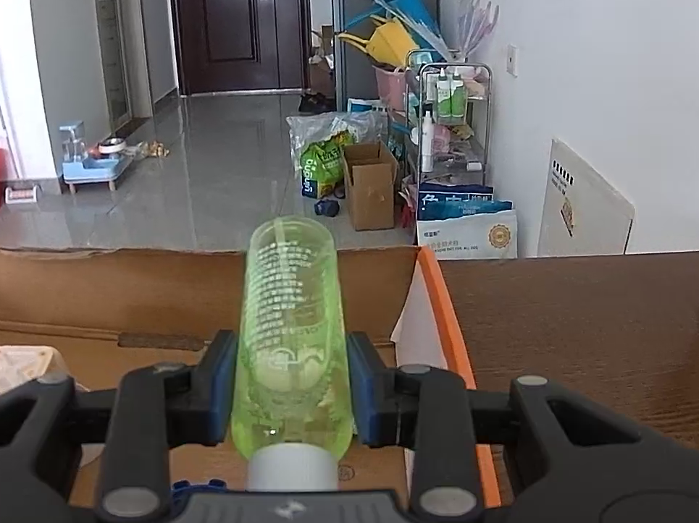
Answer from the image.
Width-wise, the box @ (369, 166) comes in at nineteen centimetres.
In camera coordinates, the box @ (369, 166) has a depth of two hundred two centimetres.
